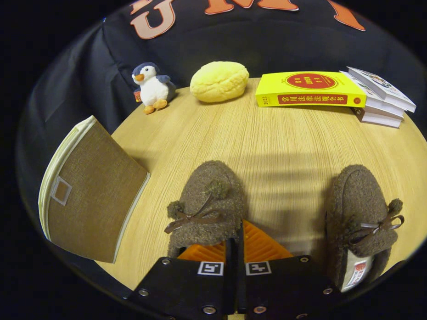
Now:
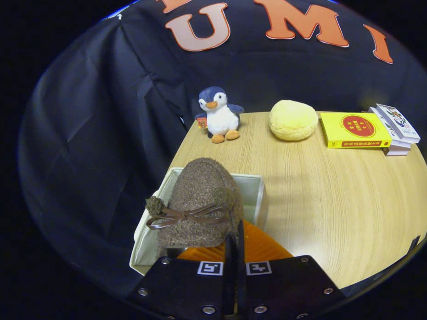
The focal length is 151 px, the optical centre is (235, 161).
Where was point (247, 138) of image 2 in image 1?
[175, 106]
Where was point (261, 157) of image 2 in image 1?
[174, 122]
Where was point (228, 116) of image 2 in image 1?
[156, 86]
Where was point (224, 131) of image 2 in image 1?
[152, 101]
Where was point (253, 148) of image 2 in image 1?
[172, 114]
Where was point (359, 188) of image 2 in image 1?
[298, 158]
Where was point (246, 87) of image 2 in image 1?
[193, 61]
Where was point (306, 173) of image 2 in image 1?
[212, 135]
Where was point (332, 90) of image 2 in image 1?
[285, 53]
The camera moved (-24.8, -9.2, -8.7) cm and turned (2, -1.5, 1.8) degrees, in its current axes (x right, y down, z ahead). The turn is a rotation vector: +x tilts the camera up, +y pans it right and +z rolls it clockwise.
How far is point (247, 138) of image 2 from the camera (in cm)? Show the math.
Match in image 1: (175, 106)
Lens distortion: too large to triangulate
Depth ≈ 55.0 cm
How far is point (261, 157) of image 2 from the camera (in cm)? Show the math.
Match in image 1: (174, 122)
Lens distortion: too large to triangulate
Depth ≈ 47.9 cm
